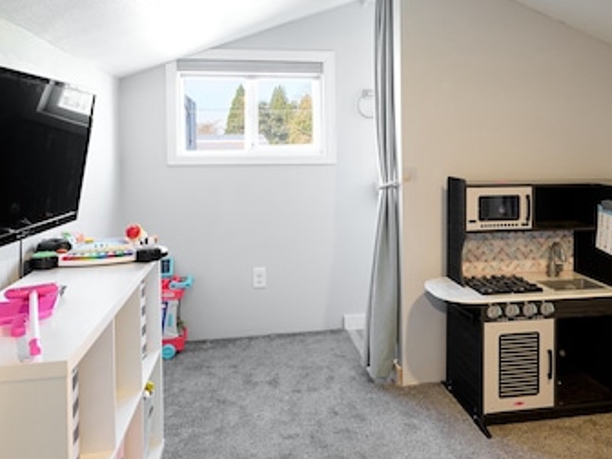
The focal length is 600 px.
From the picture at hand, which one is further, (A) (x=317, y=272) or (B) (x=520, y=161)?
(A) (x=317, y=272)

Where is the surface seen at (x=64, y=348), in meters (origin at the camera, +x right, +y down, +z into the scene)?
(-0.53, 0.26, 1.40)

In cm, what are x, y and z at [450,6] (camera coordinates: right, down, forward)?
(83, -128, 333)

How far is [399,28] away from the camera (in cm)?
330

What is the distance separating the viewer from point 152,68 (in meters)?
4.28

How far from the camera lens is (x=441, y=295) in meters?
3.03

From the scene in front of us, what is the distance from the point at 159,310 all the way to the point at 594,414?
2.24 meters

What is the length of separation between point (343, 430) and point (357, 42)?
2765mm

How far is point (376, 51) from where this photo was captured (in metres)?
3.76

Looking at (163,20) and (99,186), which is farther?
(99,186)

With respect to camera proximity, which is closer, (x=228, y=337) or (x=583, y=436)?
(x=583, y=436)

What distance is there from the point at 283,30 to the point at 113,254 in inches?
97.9

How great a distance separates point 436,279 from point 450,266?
4.4 inches

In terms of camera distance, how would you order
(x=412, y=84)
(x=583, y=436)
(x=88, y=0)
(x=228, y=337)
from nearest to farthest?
(x=88, y=0) < (x=583, y=436) < (x=412, y=84) < (x=228, y=337)

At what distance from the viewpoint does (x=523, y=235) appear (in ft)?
11.3

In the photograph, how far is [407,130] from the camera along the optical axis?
335cm

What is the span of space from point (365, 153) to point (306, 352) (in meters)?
1.50

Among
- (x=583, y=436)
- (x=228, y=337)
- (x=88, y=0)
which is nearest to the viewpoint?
(x=88, y=0)

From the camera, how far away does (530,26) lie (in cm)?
338

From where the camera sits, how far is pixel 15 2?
1.94 m

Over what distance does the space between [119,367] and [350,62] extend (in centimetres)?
290

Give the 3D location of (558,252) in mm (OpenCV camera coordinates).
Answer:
(1502, 135, 3412)

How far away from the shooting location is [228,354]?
4129 mm
